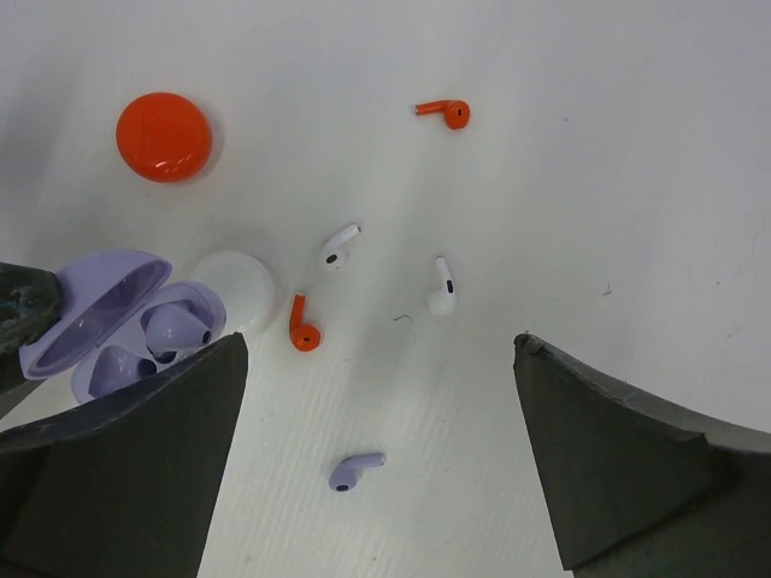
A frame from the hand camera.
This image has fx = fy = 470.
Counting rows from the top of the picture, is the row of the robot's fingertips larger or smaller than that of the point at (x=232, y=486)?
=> smaller
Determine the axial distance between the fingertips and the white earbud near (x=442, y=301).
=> 0.080 m
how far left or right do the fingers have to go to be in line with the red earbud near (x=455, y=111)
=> 0.043 m to the right
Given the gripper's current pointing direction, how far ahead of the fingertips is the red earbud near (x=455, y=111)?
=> 0.168 m
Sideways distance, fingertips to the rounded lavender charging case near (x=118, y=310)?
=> 0.073 m to the left
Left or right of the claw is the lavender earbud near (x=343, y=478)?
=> left
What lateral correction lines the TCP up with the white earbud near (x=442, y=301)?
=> 0.034 m to the right
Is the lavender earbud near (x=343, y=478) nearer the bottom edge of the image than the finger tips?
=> yes
